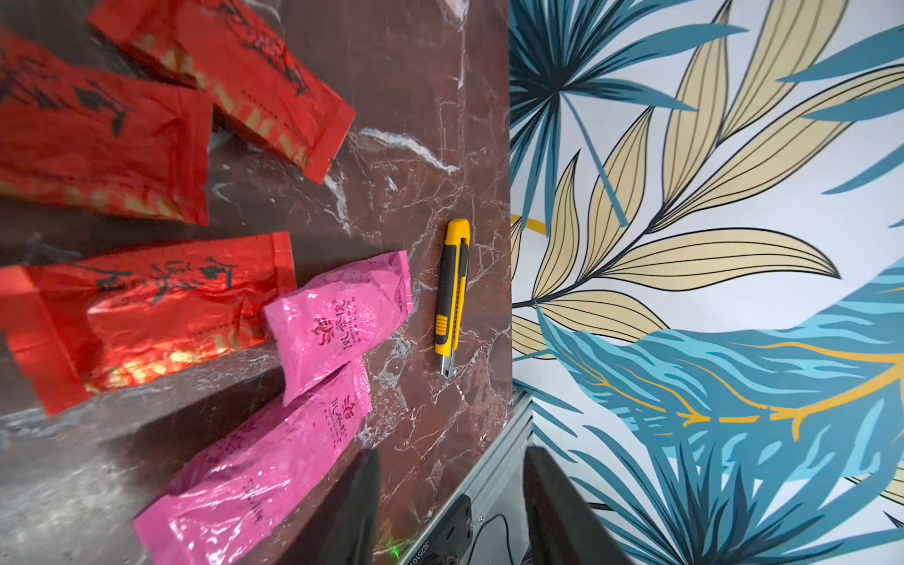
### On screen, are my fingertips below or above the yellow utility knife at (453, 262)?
Below.

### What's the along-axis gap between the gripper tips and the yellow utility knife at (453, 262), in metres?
0.236 metres.

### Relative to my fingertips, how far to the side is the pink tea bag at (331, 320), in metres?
0.072 metres left.

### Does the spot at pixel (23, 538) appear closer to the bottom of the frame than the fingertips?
Yes.

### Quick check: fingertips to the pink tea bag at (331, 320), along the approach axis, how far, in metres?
0.099 metres.

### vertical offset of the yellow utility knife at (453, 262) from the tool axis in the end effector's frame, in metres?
0.042 metres down.

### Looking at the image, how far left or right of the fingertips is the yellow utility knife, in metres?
0.003 metres right.

